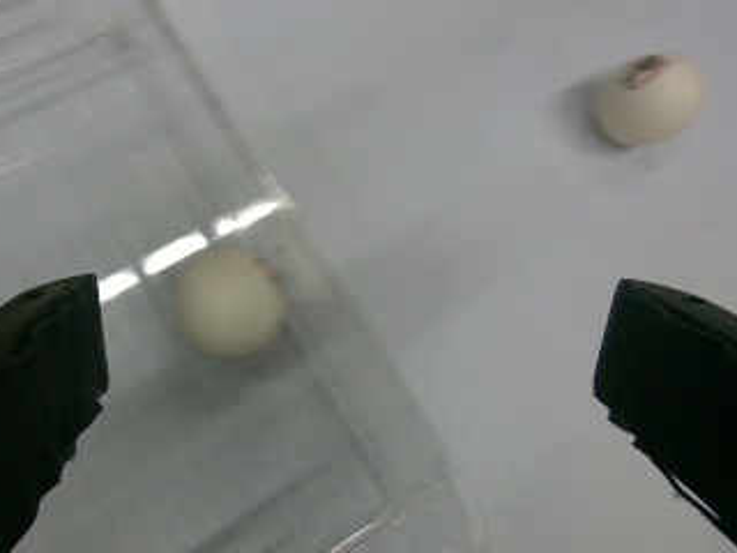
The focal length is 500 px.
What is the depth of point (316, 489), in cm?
19.4
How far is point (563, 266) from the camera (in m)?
0.23
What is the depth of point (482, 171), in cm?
23.3
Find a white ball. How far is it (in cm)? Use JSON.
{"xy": [650, 97], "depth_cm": 21.1}
